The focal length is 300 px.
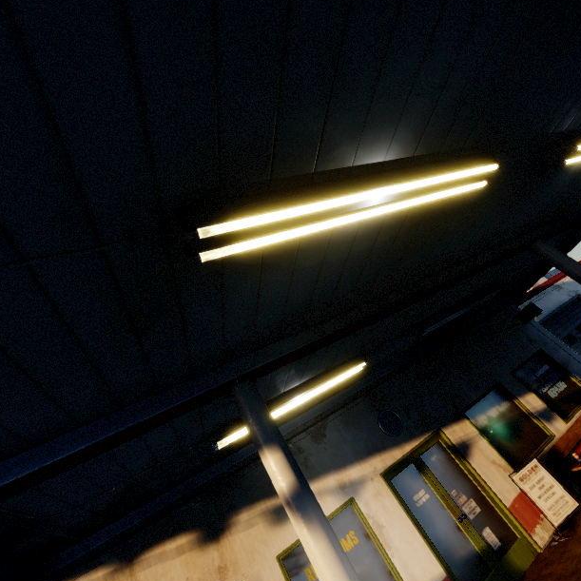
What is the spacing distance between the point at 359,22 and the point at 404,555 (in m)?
7.43

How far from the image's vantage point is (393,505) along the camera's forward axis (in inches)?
234

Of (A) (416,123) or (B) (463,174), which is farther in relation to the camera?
(B) (463,174)

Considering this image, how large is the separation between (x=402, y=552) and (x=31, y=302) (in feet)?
22.8

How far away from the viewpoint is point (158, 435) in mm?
3591

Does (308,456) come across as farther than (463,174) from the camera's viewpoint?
Yes

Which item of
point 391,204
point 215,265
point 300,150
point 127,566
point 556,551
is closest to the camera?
point 300,150

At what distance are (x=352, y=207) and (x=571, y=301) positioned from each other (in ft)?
49.8

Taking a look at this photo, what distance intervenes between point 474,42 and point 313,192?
141 cm

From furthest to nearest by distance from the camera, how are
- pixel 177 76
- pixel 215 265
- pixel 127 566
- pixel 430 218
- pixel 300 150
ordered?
pixel 127 566 > pixel 430 218 > pixel 215 265 > pixel 300 150 > pixel 177 76

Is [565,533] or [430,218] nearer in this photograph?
[430,218]

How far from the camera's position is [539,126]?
3228mm

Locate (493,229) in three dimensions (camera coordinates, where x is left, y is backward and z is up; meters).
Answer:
(-3.15, -4.77, 0.95)

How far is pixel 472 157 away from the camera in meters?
2.81

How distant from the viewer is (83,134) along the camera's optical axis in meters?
1.22

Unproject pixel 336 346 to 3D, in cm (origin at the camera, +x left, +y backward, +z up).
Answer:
(-71, -473, -87)

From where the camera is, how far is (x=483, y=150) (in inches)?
117

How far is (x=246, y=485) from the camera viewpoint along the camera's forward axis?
5809mm

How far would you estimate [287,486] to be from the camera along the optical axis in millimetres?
2674

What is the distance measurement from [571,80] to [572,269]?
3.91m

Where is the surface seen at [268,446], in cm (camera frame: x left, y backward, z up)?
(21, -286, -147)

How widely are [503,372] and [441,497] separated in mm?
4095

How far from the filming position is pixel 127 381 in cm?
253
